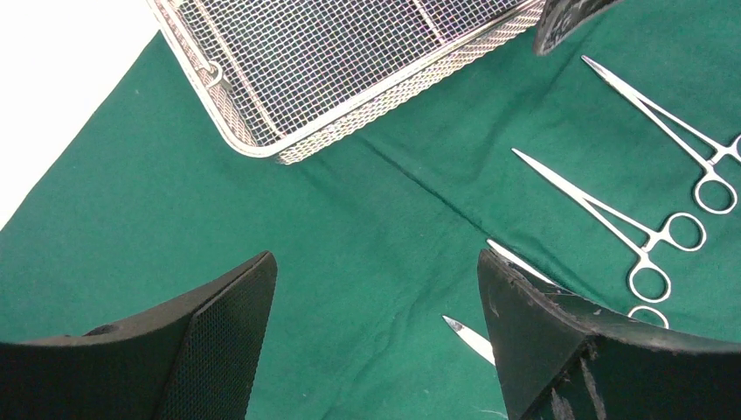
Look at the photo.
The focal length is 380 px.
State the lateral offset of the scissors at column 723, row 150 with respect to the gripper tips.
26.8 cm right
Forward gap along the tool axis between gripper tips and the scissors at column 723, row 150?
14.0 cm
